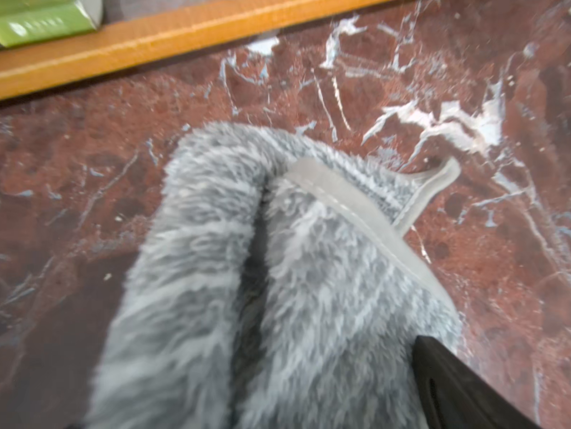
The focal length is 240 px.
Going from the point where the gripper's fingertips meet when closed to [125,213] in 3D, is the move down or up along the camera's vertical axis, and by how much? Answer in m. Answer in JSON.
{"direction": "up", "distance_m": 0.050}

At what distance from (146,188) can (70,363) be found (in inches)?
3.04

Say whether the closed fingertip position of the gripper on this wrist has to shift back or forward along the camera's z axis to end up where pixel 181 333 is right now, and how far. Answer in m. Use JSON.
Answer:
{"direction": "back", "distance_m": 0.032}

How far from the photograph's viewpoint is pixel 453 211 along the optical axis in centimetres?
12.3

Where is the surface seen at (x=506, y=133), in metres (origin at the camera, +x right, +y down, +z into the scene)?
(0.129, -0.044, 0.131)

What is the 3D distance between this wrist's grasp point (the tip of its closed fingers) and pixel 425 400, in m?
0.05

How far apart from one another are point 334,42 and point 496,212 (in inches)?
5.07

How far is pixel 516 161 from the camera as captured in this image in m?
0.13

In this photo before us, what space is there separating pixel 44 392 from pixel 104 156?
10.0 cm

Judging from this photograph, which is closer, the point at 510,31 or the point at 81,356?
the point at 81,356

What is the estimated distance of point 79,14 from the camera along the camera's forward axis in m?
0.10

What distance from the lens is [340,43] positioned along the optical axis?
0.459 feet

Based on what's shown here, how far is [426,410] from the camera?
0.266 feet

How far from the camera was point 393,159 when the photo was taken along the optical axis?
0.419 feet

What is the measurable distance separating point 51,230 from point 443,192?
197 mm

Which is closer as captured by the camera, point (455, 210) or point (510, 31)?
point (455, 210)

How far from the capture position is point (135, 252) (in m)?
0.12

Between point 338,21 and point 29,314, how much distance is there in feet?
0.69

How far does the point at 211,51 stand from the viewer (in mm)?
138

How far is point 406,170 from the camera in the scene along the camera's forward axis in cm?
12.7

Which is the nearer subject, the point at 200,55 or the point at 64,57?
the point at 64,57

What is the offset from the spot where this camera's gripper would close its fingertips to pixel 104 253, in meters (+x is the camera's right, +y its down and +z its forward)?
(-0.092, -0.033, 0.024)

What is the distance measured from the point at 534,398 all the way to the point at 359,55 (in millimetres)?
189

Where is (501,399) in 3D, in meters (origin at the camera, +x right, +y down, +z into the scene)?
(0.056, 0.045, 0.058)

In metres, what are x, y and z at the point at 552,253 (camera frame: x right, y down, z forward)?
(0.144, 0.020, 0.119)
